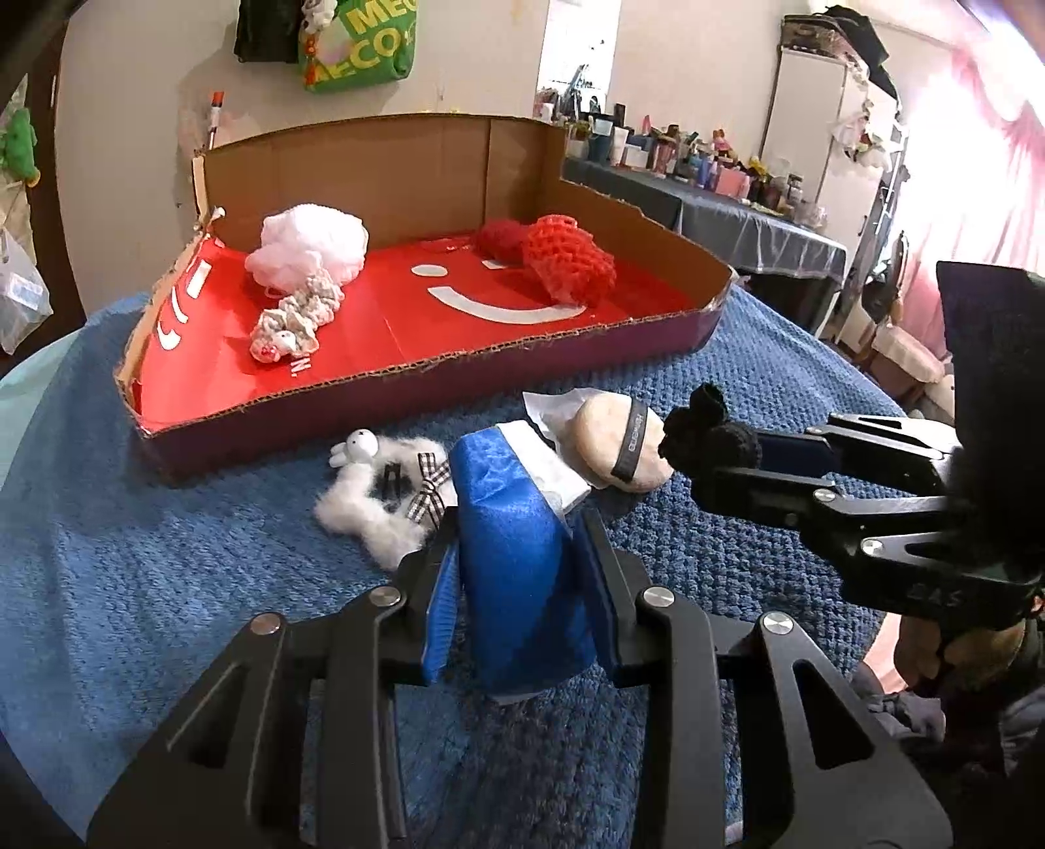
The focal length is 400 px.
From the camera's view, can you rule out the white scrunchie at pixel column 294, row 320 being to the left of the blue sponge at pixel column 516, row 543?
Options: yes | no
no
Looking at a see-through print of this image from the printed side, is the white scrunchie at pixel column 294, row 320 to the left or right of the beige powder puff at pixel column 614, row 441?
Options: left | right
left
